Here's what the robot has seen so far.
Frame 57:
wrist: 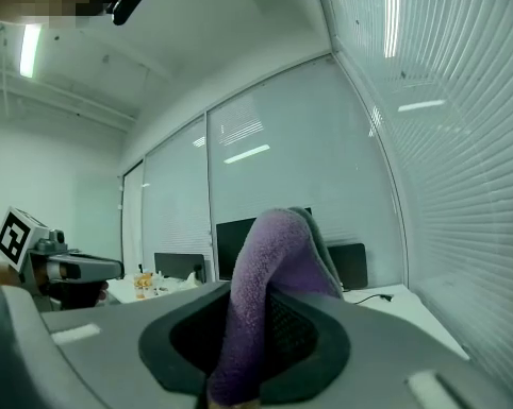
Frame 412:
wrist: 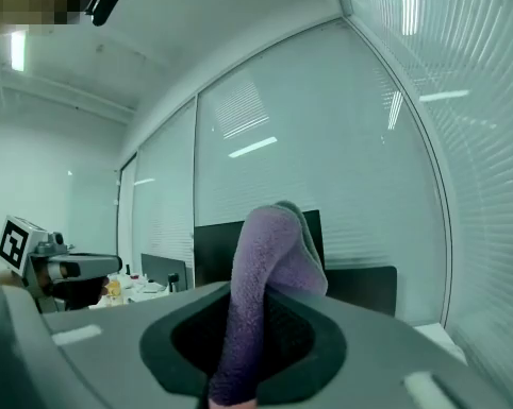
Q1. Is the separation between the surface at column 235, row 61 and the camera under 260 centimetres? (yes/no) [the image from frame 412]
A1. yes

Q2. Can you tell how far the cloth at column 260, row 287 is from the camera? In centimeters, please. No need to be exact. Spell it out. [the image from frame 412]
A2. nine centimetres

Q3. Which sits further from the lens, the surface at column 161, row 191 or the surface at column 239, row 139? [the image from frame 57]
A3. the surface at column 161, row 191

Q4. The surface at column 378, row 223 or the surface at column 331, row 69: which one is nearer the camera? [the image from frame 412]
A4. the surface at column 378, row 223

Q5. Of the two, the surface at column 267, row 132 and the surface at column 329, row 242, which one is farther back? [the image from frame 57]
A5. the surface at column 267, row 132

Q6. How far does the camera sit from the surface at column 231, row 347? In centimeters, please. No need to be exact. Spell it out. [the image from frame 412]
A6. eight centimetres

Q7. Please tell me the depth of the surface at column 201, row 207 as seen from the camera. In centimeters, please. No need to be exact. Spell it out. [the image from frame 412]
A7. one hundred four centimetres

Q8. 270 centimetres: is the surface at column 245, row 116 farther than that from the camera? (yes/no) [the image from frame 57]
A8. no

